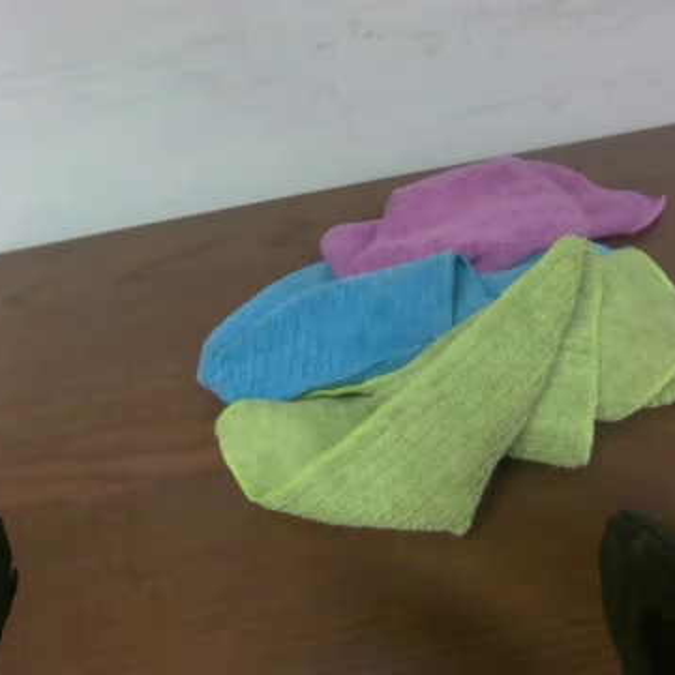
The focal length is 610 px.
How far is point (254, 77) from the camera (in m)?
0.559
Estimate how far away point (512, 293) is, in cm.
28.3
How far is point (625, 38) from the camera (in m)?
0.558
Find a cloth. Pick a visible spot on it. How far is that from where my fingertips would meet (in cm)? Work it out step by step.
Where the fingertips would meet: at (294, 558), depth ≈ 9.5 cm
Cloth: at (492, 209), depth ≈ 43.1 cm
Forward = object depth − fingertip depth = 43.1 − 9.5 = 33.6 cm
Right of the fingertips ≈ 13.9 cm
Down from the fingertips ≈ -12.4 cm
Distance = √(forward² + right² + down²) = √(33.6² + 13.9² + (-12.4)²) = 38.4 cm
